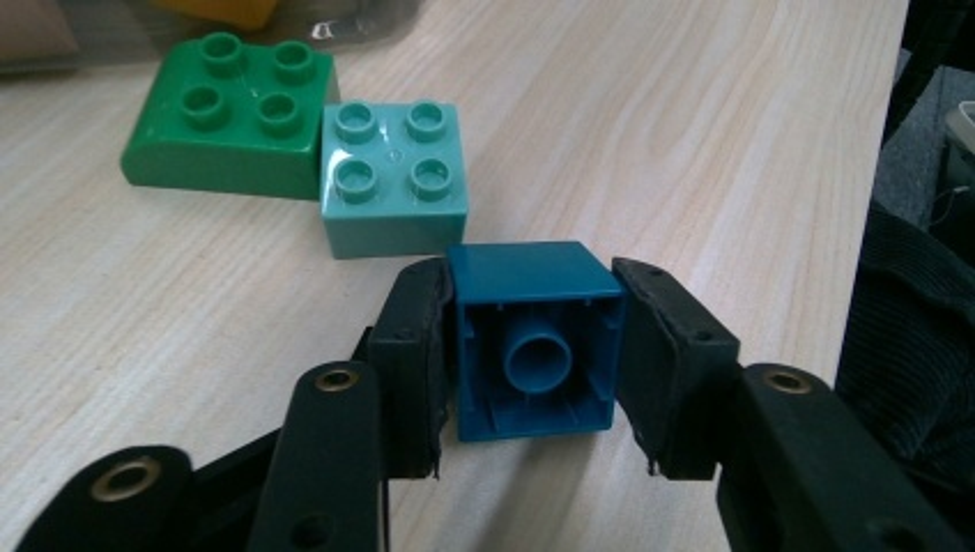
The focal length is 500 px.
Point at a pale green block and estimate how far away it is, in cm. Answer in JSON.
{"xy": [392, 173], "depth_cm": 11.2}
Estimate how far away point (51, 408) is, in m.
0.101
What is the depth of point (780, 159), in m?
0.155
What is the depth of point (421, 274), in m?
0.089
